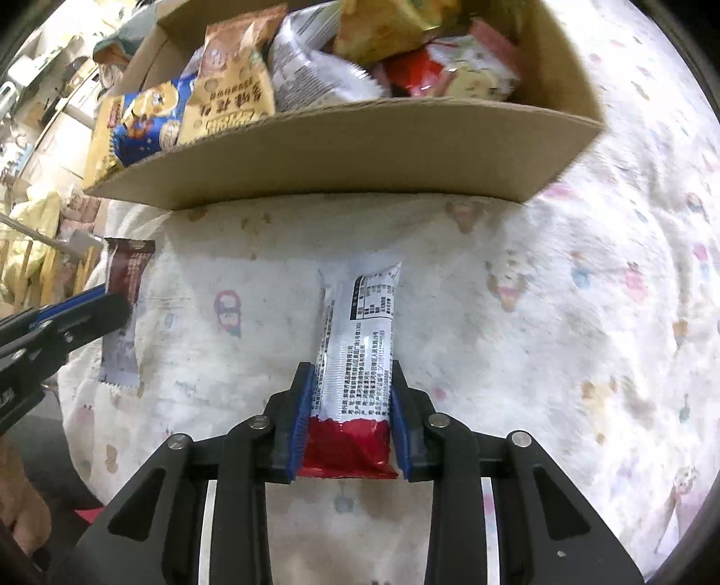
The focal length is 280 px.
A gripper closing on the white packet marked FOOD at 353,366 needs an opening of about 3.0 cm.
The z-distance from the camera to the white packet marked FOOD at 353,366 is 10.3 cm.
